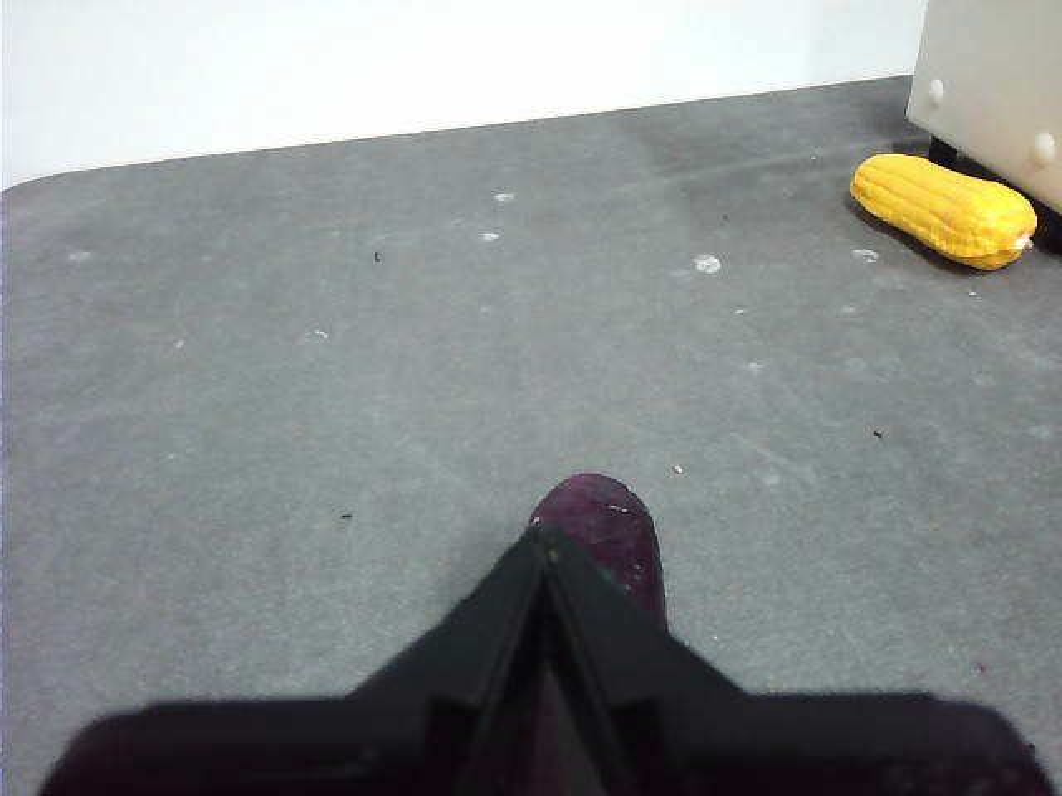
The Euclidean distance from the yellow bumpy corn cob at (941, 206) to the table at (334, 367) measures 34.0 cm.
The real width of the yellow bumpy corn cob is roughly 4.8 cm.
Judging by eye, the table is 38.5 cm from the camera.
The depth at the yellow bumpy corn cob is 41.7 cm.
